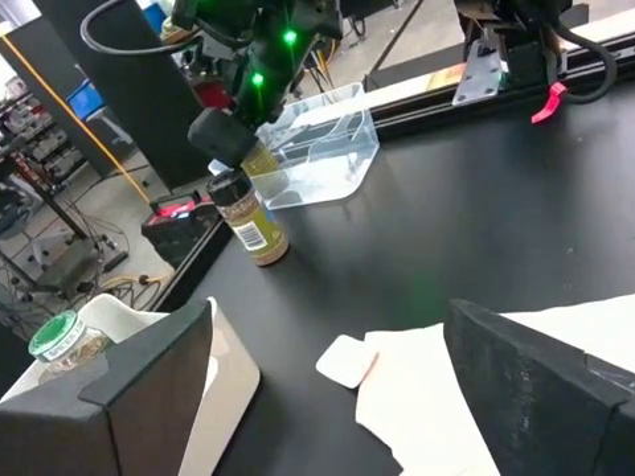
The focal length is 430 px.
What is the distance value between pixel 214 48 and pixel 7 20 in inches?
257.76

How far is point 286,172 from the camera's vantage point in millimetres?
505

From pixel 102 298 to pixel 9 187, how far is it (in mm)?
3836

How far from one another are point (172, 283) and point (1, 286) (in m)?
2.782

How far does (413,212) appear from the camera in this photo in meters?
0.428

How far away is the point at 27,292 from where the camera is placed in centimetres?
297.8

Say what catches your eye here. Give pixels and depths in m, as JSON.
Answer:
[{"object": "dark-lidded spice jar", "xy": [257, 224], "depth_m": 0.442}]

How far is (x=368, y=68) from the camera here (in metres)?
3.440

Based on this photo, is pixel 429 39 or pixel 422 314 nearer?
pixel 422 314

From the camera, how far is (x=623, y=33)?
48.1cm

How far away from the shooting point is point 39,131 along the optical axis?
14.356 feet

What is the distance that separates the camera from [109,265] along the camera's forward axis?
295.0cm

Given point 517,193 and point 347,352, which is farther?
point 517,193

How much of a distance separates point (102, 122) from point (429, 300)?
174.30 inches

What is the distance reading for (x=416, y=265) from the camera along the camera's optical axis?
37.0 cm

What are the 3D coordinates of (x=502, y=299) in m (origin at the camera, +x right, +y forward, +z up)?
(0.128, 0.307, -0.043)

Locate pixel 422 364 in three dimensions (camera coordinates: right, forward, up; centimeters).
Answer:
(6.9, 28.8, -8.4)

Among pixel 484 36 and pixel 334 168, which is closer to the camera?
pixel 334 168
